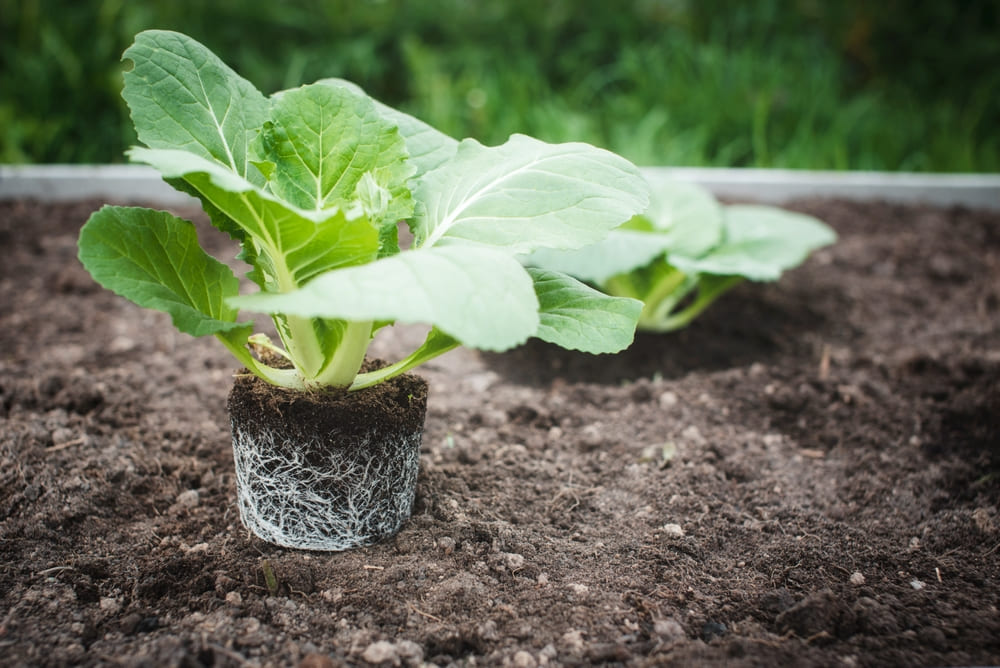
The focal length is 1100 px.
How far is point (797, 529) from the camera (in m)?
0.445
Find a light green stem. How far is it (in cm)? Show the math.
Location: (347, 356)
Edges: (328, 386), (369, 320)
Size in pixels = √((369 - 328)² + (386 - 320)²) = 78 px
Real size ≈ 2.8 cm
Depth = focal length × real size / size in pixels = 1100 × 2.8 / 78 = 39.5 cm
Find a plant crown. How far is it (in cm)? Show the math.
Location: (347, 223)
Edges: (103, 207), (639, 303)
Size in pixels = √((639 - 103)² + (303 - 207)²) = 545 px
Real size ≈ 19.2 cm
Depth = focal length × real size / size in pixels = 1100 × 19.2 / 545 = 38.8 cm
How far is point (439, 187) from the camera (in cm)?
40.9
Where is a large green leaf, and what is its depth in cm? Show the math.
Location: (422, 294)
Edges: (230, 300), (536, 300)
Size in pixels = 536 - 230 = 306 px
Real size ≈ 9.1 cm
Depth = focal length × real size / size in pixels = 1100 × 9.1 / 306 = 32.7 cm
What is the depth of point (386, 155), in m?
0.393
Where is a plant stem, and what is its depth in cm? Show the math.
Location: (409, 361)
Edges: (350, 390), (452, 338)
Size in pixels = √((452 - 350)² + (390 - 338)²) = 114 px
Real size ≈ 4.2 cm
Depth = focal length × real size / size in pixels = 1100 × 4.2 / 114 = 40.5 cm
